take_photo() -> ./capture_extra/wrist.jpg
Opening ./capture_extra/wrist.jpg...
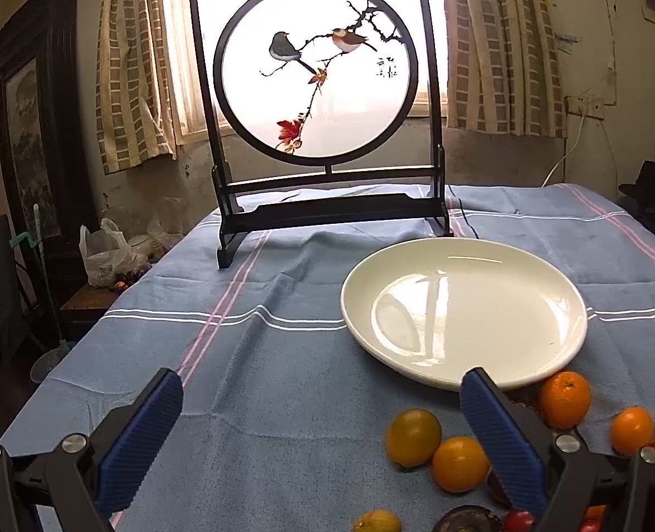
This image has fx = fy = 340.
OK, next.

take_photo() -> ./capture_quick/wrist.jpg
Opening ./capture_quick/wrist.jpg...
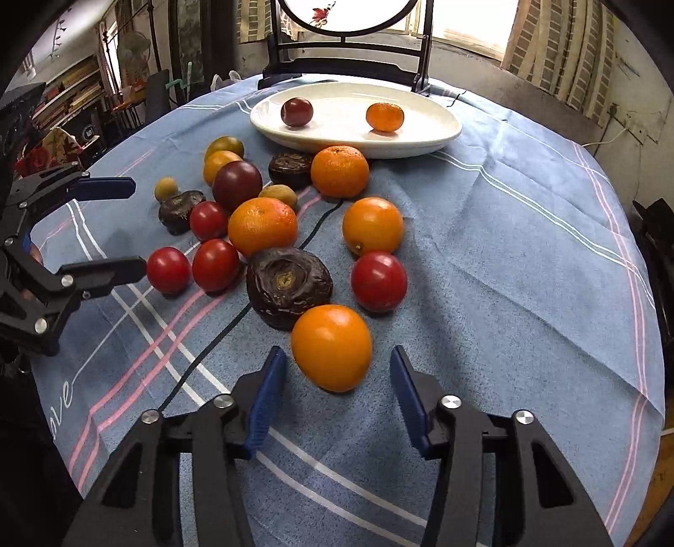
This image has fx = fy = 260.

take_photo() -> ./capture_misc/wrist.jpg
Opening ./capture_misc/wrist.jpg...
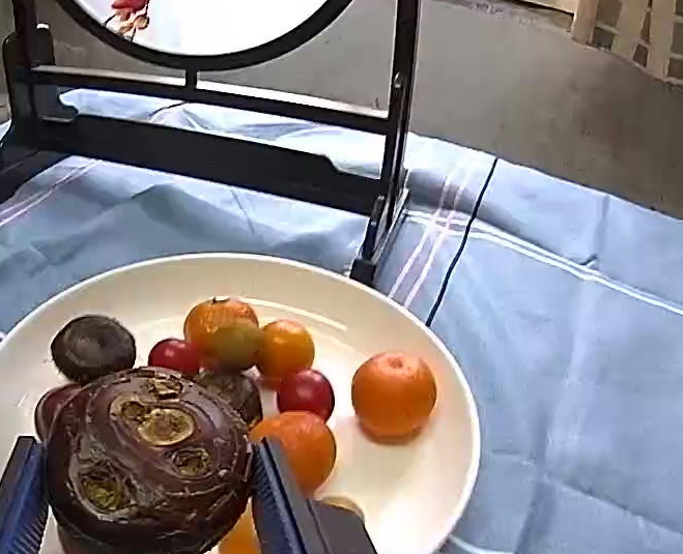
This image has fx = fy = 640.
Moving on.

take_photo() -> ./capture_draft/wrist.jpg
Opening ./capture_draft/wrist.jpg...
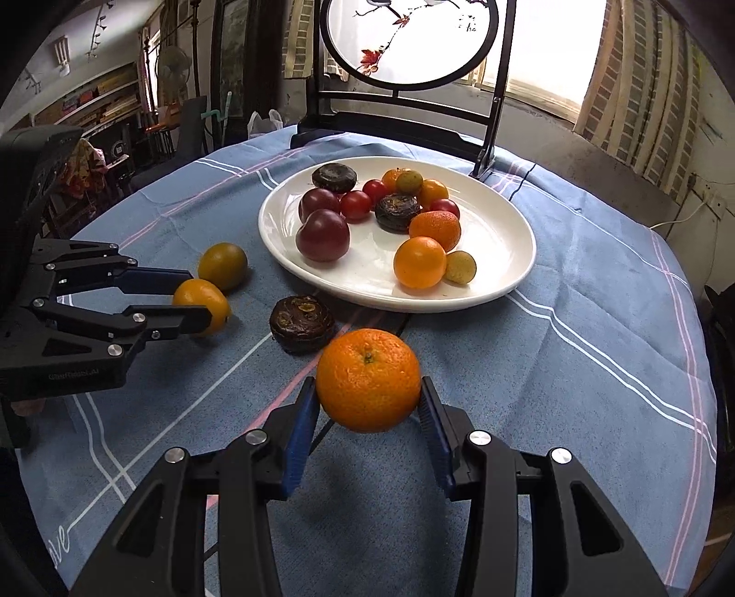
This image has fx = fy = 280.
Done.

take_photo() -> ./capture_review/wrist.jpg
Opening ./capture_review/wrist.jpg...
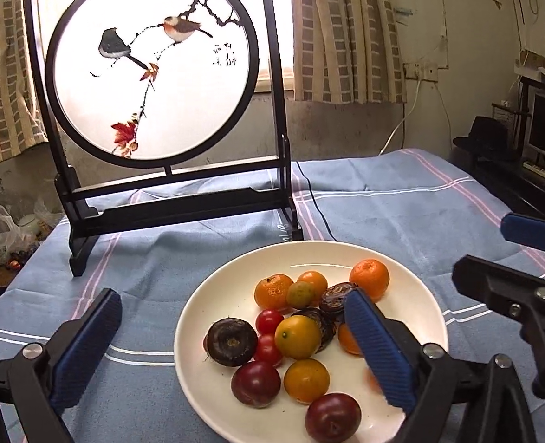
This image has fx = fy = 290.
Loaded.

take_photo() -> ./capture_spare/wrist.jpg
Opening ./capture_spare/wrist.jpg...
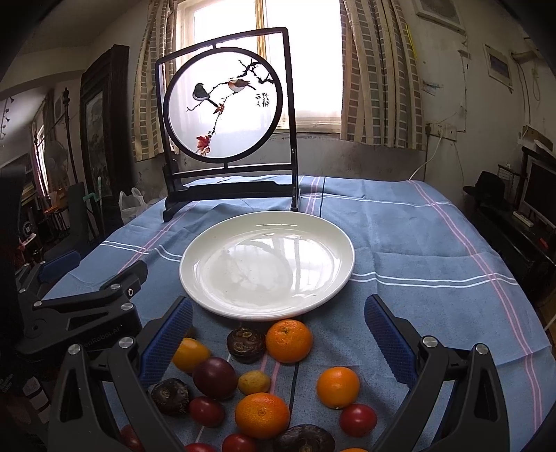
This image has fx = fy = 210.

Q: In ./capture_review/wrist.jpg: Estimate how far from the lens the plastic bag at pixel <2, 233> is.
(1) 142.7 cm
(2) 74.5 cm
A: 2
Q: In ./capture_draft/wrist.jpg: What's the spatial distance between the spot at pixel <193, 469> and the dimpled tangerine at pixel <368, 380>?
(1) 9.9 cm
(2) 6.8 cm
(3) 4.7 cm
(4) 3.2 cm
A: 2
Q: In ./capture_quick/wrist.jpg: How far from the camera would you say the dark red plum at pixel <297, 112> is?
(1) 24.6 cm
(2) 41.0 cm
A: 1
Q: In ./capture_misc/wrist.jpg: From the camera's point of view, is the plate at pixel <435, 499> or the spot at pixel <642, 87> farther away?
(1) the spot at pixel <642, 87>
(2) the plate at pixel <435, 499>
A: 1
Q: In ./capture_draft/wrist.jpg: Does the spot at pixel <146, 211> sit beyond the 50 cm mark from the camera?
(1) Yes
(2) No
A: 2
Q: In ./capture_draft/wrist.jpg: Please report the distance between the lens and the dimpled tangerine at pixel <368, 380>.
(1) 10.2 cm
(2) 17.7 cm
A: 1
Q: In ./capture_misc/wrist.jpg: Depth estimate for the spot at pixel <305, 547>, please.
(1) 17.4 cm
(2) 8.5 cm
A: 2
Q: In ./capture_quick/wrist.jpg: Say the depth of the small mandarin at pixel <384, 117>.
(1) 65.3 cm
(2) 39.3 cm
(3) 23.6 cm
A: 3
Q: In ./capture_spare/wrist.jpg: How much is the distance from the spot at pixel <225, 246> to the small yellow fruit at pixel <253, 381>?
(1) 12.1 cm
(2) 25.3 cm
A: 2
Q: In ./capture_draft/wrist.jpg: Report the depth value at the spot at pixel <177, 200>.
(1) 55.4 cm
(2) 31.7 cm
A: 2
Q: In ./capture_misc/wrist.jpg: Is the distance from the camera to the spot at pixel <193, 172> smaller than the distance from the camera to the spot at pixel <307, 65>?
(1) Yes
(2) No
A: 1
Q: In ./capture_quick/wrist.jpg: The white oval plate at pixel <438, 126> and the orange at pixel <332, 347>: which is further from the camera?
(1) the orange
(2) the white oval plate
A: 2
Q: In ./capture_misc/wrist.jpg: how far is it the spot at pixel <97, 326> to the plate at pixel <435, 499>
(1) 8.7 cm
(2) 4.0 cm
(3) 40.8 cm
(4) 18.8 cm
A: 4
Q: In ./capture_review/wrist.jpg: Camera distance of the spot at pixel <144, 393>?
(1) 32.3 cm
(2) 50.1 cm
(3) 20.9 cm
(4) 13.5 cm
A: 3
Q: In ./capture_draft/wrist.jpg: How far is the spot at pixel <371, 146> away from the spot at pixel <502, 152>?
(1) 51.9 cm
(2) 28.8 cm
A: 2
